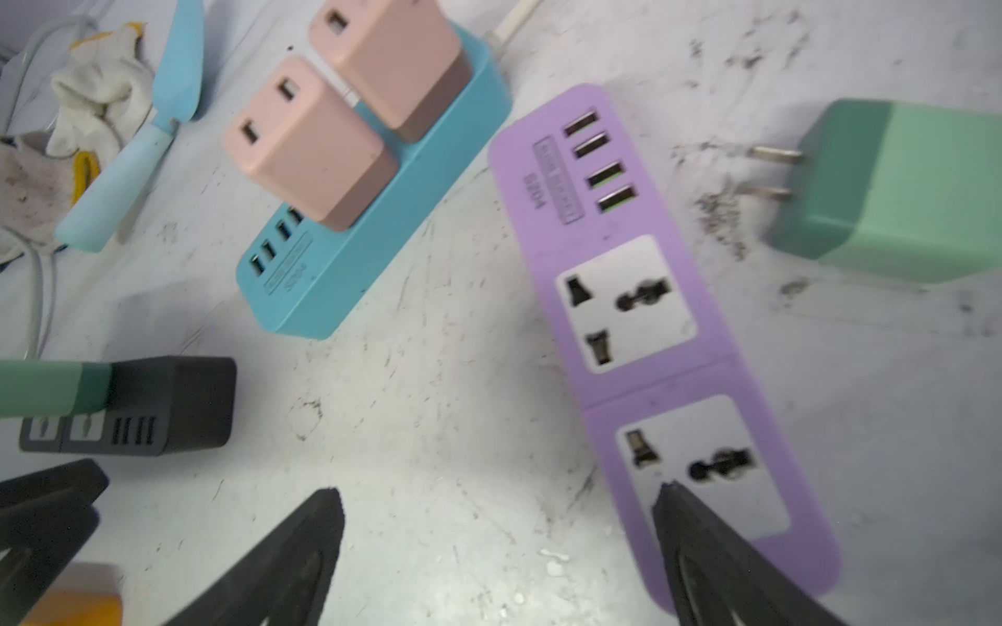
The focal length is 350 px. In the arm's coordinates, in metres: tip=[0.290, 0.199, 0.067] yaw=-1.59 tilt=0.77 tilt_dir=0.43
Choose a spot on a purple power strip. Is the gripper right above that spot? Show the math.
Purple power strip: at (680, 420)
Where the gripper would land: (542, 463)
Gap right in the picture ≈ 0.050 m
Gap up in the picture ≈ 0.019 m
Picture right, in the arm's axes = (cos(yaw), sin(yaw)) = (cos(-1.59), sin(-1.59)) = (-0.019, -1.000)
Picture up, in the arm's axes = (-sin(yaw), cos(yaw)) = (1.000, -0.019)
Move = gap right × picture right + gap up × picture up = 0.050 × (-0.019, -1.000) + 0.019 × (1.000, -0.019) = (0.018, -0.050) m
New position = tip + move = (0.290, 0.199) + (0.018, -0.050) = (0.308, 0.149) m
Length of the move = √(0.018² + (-0.050)²) = 0.053 m
Lined up (within 0.02 m)? 0.053 ≥ 0.02, so no
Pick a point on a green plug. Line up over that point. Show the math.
Green plug: at (892, 194)
Where the gripper would land: (542, 463)
Gap right in the picture ≈ 0.109 m
Gap up in the picture ≈ 0.076 m
Picture right, in the arm's axes = (cos(yaw), sin(yaw)) = (cos(-1.59), sin(-1.59)) = (-0.019, -1.000)
Picture up, in the arm's axes = (-sin(yaw), cos(yaw)) = (1.000, -0.019)
Move = gap right × picture right + gap up × picture up = 0.109 × (-0.019, -1.000) + 0.076 × (1.000, -0.019) = (0.074, -0.110) m
New position = tip + move = (0.290, 0.199) + (0.074, -0.110) = (0.364, 0.089) m
Length of the move = √(0.074² + (-0.110)²) = 0.133 m
Lined up to begin with (within 0.02 m)? 0.133 ≥ 0.02, so no
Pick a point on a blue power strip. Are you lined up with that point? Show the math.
Blue power strip: at (304, 288)
Where the gripper would land: (542, 463)
Gap right in the picture ≈ -0.101 m
Gap up in the picture ≈ 0.071 m
Picture right, in the arm's axes = (cos(yaw), sin(yaw)) = (cos(-1.59), sin(-1.59)) = (-0.019, -1.000)
Picture up, in the arm's axes = (-sin(yaw), cos(yaw)) = (1.000, -0.019)
Move = gap right × picture right + gap up × picture up = -0.101 × (-0.019, -1.000) + 0.071 × (1.000, -0.019) = (0.073, 0.100) m
New position = tip + move = (0.290, 0.199) + (0.073, 0.100) = (0.363, 0.299) m
Length of the move = √(0.073² + 0.100²) = 0.124 m
Lined up (within 0.02 m)? 0.124 ≥ 0.02, so no
